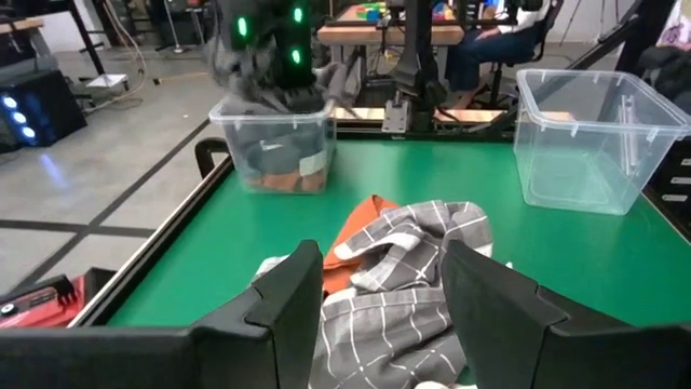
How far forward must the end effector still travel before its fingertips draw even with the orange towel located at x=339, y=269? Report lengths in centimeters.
About 26.0 cm.
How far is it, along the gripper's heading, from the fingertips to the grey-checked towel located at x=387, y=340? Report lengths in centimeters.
12.8 cm.
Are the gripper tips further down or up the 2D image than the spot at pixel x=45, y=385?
In the 2D image, the gripper tips appear further up.
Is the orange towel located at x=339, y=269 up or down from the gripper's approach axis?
It's down in the gripper's frame.
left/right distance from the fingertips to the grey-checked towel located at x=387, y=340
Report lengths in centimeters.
Looks like 2.0 cm to the right.
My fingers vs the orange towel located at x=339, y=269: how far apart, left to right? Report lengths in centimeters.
It comes to 2.2 cm to the left.
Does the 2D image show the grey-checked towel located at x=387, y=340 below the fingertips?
Yes.
